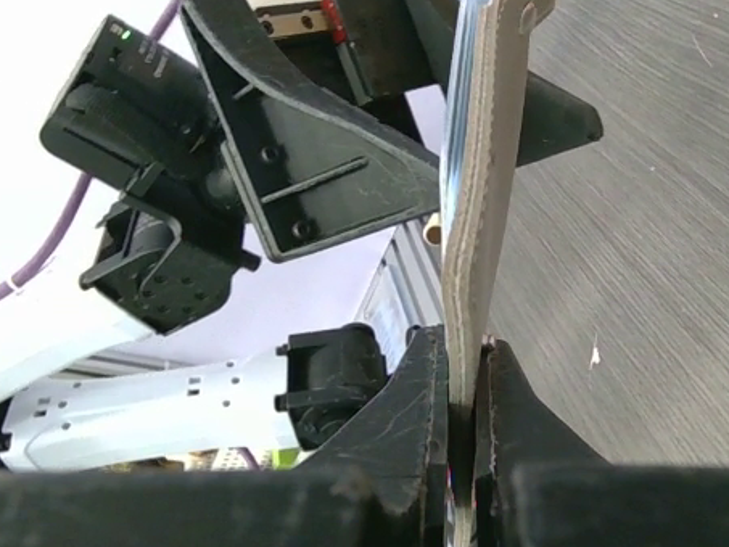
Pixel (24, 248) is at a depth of 30.1 inches.
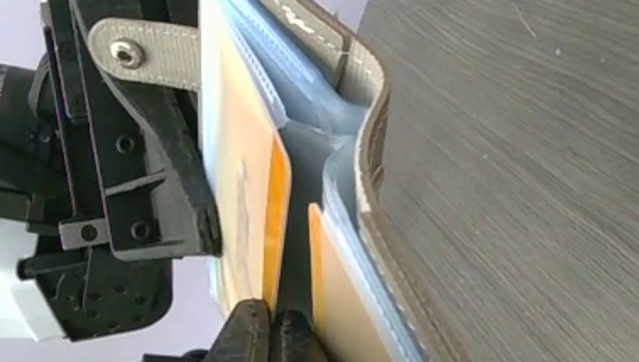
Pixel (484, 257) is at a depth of 16.1 inches.
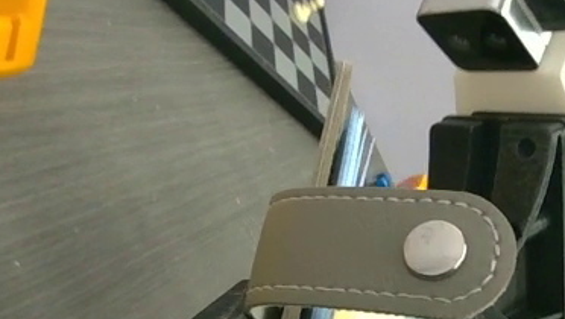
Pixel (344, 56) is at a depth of 34.3 inches.
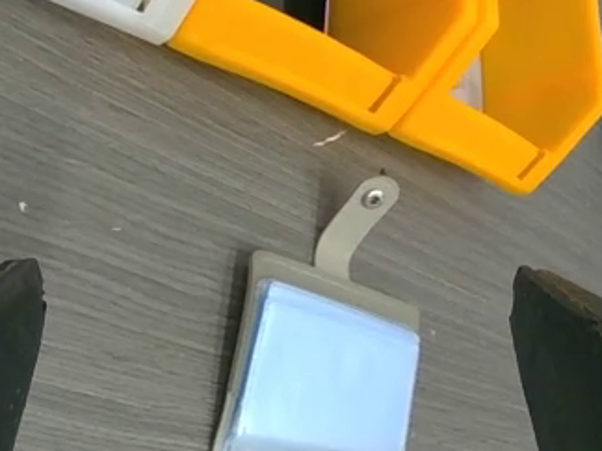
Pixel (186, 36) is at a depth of 11.2 inches.
